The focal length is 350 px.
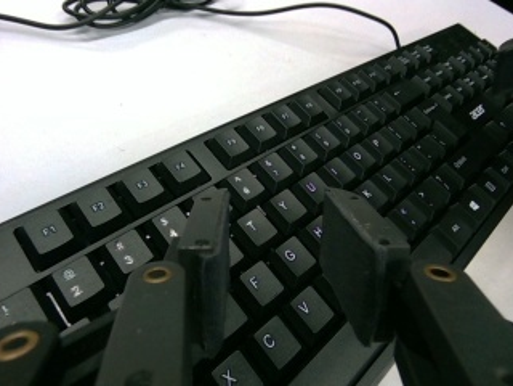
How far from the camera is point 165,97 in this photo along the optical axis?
20.6 centimetres

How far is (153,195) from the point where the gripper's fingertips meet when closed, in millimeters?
55

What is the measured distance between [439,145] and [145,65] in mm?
188

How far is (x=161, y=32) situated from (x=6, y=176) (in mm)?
143

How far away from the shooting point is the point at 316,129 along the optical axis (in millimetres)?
189

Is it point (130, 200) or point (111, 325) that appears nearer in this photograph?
point (111, 325)

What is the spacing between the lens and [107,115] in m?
0.187

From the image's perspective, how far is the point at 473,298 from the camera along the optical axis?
6.2 centimetres

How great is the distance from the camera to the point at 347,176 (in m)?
0.175

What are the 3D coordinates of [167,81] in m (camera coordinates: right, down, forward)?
(-0.055, -0.069, 0.214)

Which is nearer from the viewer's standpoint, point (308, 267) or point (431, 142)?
point (308, 267)

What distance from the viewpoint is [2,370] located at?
49 millimetres

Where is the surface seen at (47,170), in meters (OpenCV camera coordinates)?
(-0.098, -0.010, 0.159)

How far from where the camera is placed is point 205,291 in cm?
7.5

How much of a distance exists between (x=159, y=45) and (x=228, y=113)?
0.238 feet

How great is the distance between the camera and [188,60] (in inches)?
9.06

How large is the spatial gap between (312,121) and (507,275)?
0.451 ft

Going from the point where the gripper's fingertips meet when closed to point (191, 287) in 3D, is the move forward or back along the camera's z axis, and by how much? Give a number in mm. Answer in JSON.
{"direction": "back", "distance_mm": 40}

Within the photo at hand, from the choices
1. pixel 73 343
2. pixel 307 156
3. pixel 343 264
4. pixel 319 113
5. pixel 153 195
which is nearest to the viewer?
pixel 73 343

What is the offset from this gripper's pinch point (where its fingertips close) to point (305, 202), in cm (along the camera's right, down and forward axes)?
(1.6, -0.3, 4.9)

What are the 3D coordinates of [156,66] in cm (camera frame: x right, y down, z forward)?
(-6.4, -8.0, 21.9)

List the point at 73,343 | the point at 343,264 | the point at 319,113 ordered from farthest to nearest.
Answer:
1. the point at 319,113
2. the point at 343,264
3. the point at 73,343

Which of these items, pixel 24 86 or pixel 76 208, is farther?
pixel 24 86

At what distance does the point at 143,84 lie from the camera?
0.207 meters

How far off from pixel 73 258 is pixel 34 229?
17 mm

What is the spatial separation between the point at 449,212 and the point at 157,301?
16.7 centimetres

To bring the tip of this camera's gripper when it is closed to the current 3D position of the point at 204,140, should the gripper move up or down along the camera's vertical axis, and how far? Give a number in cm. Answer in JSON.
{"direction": "up", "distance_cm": 3.3}
